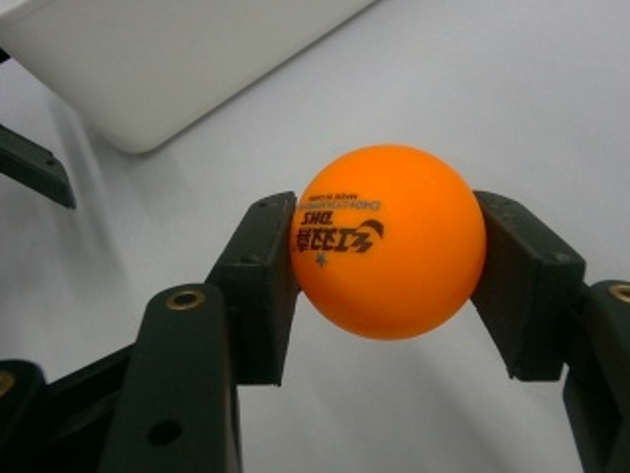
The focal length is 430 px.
A string stretched from pixel (219, 337) to the pale wall at pixel (162, 67) would measure 20 centimetres.
The pale wall at pixel (162, 67) has a depth from the camera of 22 centimetres.
Relative to the camera, the orange ball at pixel (386, 255) sits at a depth of 7 centimetres.
The z-distance from the camera to pixel (443, 444) is 14 centimetres.
Measured point to point, pixel (10, 304) and the orange ball at pixel (386, 255) are 24 centimetres apart.
In this image, the depth of pixel (10, 304) is roughly 24 centimetres.
